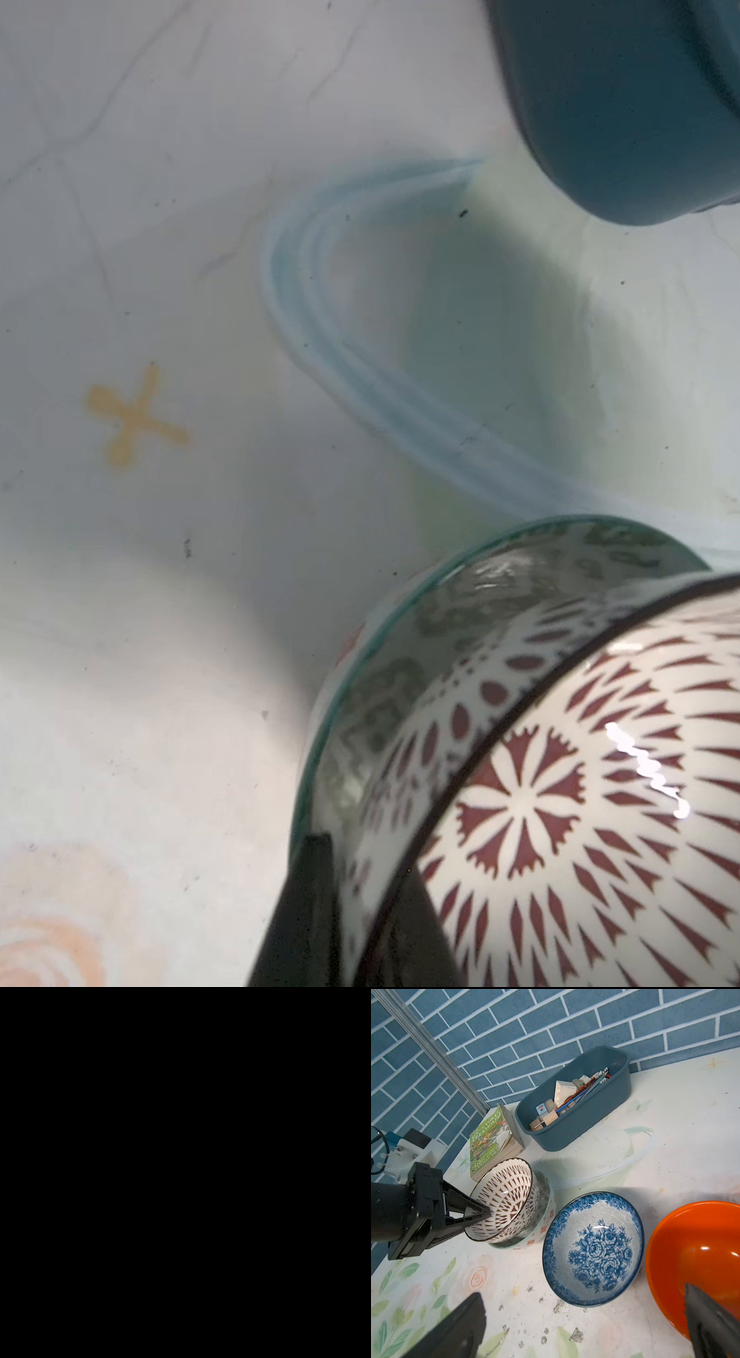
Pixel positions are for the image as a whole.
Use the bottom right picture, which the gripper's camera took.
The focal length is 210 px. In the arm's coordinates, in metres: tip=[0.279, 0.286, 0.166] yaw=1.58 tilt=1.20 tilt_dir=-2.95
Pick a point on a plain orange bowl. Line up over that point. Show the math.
Plain orange bowl: at (730, 1260)
Spot straight below the gripper: (647, 1337)
Gap right in the image ≈ 0.091 m
Gap up in the image ≈ 0.052 m
Image right, in the arm's axes = (cos(yaw), sin(yaw)) = (cos(1.58), sin(1.58)) = (-0.009, 1.000)
Image up, in the arm's axes = (-sin(yaw), cos(yaw)) = (-1.000, -0.009)
Move = gap right × image right + gap up × image up = 0.091 × (-0.009, 1.000) + 0.052 × (-1.000, -0.009) = (-0.053, 0.091) m
New position = tip + move = (0.279, 0.286) + (-0.053, 0.091) = (0.226, 0.377) m
Distance to move = √((-0.053)² + 0.091²) = 0.105 m
Lined up to begin with (within 0.02 m)? 0.105 ≥ 0.02, so no
